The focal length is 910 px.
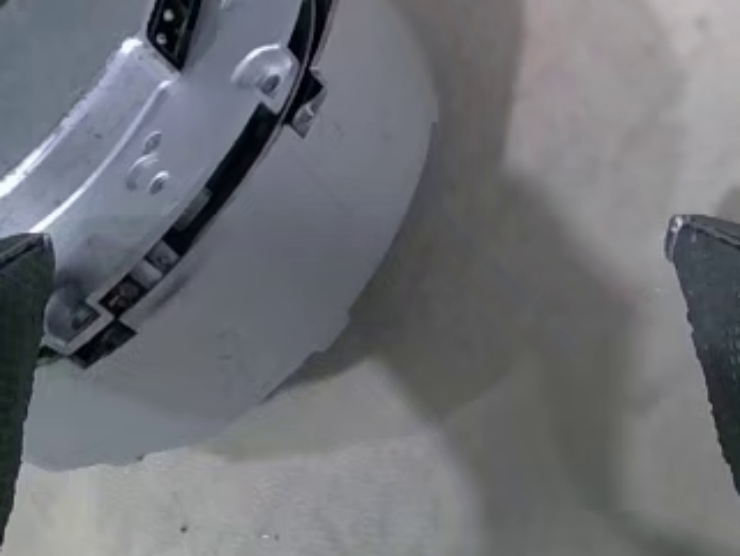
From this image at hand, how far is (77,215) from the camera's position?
10.3cm

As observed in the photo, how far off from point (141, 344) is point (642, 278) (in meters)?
0.060

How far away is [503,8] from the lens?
13.7cm

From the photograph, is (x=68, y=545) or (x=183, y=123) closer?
(x=183, y=123)

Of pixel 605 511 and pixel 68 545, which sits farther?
pixel 68 545

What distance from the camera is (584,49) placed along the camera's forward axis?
12.8 centimetres

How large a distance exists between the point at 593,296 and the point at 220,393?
0.154 feet

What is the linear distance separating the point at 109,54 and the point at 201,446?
0.060 metres

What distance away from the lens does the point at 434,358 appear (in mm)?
123

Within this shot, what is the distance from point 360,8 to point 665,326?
0.052m

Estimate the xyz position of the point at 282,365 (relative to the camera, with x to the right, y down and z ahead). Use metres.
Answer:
(-0.011, 0.010, 0.111)

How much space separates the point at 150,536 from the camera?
136 millimetres

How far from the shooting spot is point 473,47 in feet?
0.451

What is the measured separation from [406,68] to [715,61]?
4.0 centimetres

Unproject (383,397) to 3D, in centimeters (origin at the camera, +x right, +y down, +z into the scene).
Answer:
(0.2, 1.6, 12.5)

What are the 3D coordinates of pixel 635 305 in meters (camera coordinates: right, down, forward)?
(0.031, 0.003, 0.113)

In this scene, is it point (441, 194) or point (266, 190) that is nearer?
point (266, 190)

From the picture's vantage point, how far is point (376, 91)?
0.357 ft

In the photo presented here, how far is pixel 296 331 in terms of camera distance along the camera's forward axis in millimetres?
109

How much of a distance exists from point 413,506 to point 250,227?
43 millimetres

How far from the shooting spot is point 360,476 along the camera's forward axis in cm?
12.3
